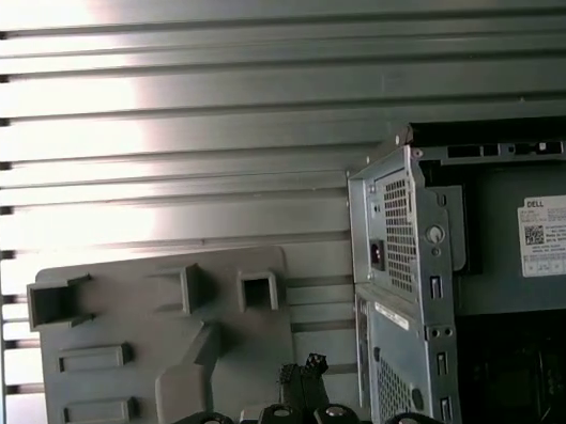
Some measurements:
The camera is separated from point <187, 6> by 15.3 in.
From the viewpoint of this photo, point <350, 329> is 15.0 in away.
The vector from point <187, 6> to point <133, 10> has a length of 2.0 in.
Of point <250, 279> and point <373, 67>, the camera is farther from point <373, 67>.
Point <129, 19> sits 15.2 in from the camera.
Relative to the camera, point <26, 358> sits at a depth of 14.4 in.
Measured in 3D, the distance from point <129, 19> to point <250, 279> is 10.3 in.
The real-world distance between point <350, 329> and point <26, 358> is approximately 11.4 in.
